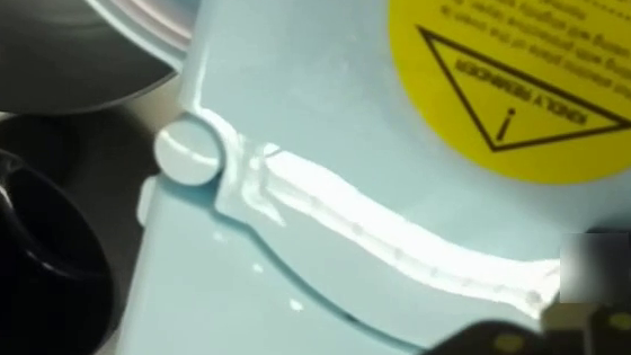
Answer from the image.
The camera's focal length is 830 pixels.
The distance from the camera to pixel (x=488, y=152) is 16.5 cm.
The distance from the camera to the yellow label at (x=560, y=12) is 15.1 cm.
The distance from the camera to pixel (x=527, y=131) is 16.0 cm.
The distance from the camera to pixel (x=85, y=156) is 38.9 cm.
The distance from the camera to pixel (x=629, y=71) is 15.1 cm.
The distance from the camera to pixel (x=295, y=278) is 18.9 cm.
